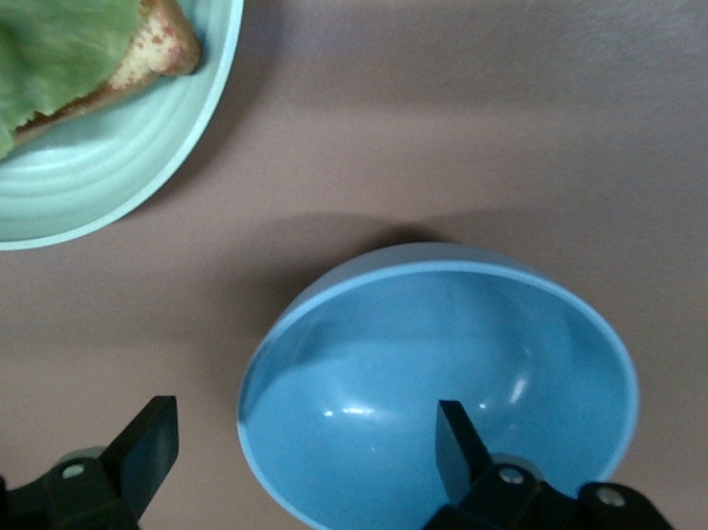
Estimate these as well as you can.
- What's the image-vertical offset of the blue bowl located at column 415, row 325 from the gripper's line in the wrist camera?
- 1.1 inches up
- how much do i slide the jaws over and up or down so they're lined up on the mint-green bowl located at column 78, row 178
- 3.4 inches left and 3.5 inches up
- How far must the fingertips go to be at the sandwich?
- 5.7 inches
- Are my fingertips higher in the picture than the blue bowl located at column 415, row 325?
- No
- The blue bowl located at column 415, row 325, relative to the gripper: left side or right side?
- Right
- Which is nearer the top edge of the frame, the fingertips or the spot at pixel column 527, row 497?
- The fingertips
